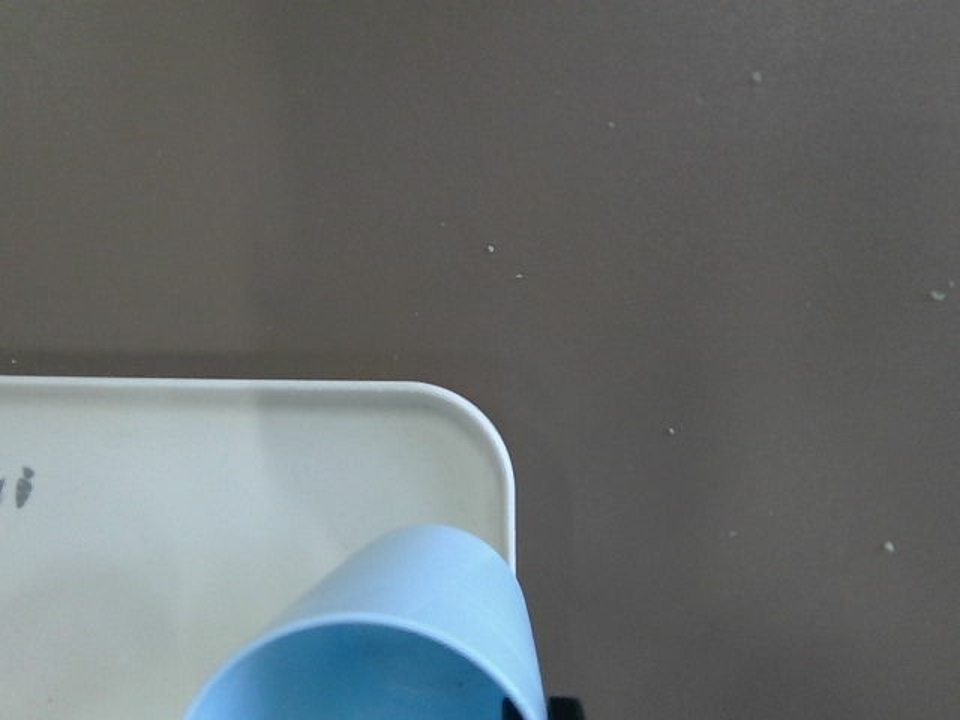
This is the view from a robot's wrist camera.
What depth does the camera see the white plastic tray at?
26.1 centimetres.
